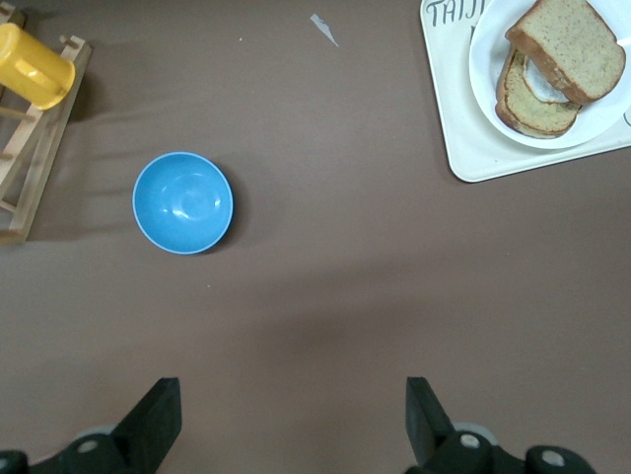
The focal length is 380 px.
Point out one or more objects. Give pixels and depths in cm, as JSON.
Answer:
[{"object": "plate", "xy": [486, 71], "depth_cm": 52.3}, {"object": "fried egg", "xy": [539, 83], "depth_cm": 48.8}]

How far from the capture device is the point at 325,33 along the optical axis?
1.716 ft

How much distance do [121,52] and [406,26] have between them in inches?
15.78

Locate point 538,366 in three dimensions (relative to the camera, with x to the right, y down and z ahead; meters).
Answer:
(0.329, 0.187, 0.566)

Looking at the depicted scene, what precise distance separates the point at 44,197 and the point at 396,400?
61.0 cm

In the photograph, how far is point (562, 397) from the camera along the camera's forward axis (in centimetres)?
57.0

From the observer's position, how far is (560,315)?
1.823 feet

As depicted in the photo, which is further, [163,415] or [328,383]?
[328,383]

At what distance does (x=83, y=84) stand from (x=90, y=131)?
6.7cm

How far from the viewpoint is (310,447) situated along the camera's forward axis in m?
0.593

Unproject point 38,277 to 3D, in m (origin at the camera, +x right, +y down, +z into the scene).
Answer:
(-0.427, 0.056, 0.578)

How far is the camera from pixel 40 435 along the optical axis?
0.608 metres

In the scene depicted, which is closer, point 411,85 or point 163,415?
point 163,415

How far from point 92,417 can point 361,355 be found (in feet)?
1.439

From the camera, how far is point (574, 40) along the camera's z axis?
0.456 meters

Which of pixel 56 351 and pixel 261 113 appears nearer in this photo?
pixel 261 113

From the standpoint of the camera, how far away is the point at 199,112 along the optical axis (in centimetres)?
54.0

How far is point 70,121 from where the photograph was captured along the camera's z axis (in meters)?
0.550
